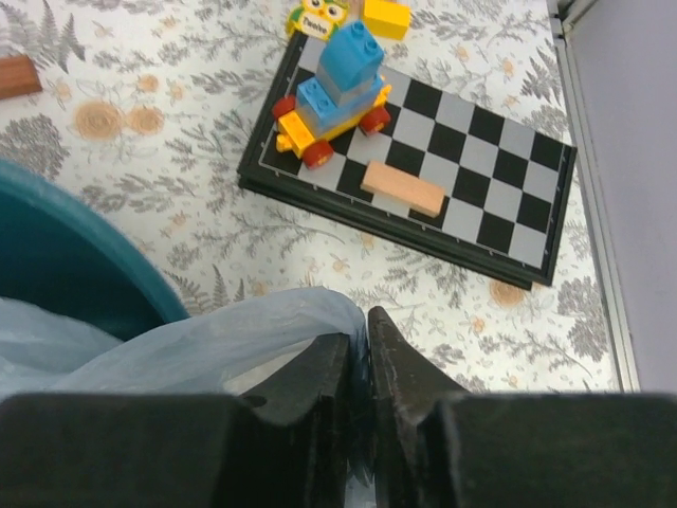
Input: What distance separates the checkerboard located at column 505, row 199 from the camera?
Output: I'd say 44 cm.
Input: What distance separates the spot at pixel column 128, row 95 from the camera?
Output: I'd say 44 cm.
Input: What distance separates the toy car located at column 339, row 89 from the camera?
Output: I'd say 34 cm.
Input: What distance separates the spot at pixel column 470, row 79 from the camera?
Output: I'd say 51 cm.
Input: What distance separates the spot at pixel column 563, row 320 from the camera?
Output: I'd say 47 cm.
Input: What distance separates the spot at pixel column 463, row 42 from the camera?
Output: I'd say 52 cm.
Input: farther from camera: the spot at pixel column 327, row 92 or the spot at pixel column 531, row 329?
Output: The farther one is the spot at pixel column 531, row 329.
